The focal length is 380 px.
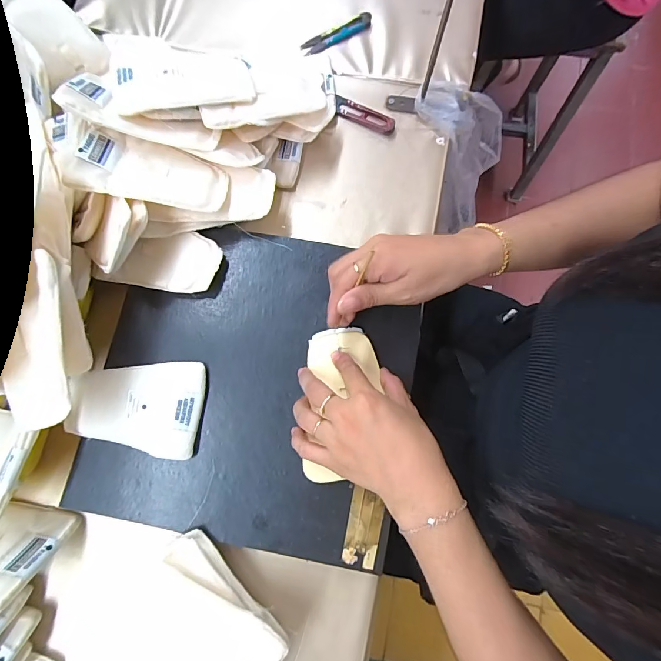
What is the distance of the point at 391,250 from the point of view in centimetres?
30.4

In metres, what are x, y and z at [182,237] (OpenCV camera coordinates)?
(-0.153, -0.096, 0.389)

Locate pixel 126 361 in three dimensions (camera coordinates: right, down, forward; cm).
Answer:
(-19.8, 3.0, 36.7)

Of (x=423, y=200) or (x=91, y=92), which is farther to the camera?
(x=423, y=200)

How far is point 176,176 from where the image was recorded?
361mm

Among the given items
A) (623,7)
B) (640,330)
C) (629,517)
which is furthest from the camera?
(623,7)

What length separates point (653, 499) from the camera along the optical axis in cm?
16.7

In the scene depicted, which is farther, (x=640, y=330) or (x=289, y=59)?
(x=289, y=59)

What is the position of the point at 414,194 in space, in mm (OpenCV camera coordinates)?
(97, -157, 436)

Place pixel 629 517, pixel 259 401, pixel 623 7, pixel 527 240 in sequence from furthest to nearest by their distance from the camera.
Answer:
pixel 623 7
pixel 259 401
pixel 527 240
pixel 629 517

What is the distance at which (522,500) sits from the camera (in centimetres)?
21.3

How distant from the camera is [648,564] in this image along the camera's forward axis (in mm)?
161

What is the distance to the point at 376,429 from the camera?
28.6 cm

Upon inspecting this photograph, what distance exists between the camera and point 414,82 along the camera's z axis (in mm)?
467

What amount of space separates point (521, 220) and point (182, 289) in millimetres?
324

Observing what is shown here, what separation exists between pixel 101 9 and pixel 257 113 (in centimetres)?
31.7

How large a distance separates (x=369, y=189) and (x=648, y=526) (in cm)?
38.7

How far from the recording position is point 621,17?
682mm

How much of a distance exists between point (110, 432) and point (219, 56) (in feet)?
1.27

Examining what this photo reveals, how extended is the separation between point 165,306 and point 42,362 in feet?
0.39

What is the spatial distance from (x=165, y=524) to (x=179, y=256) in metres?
0.26

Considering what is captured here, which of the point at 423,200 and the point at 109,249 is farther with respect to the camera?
the point at 423,200

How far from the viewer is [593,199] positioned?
32.9cm
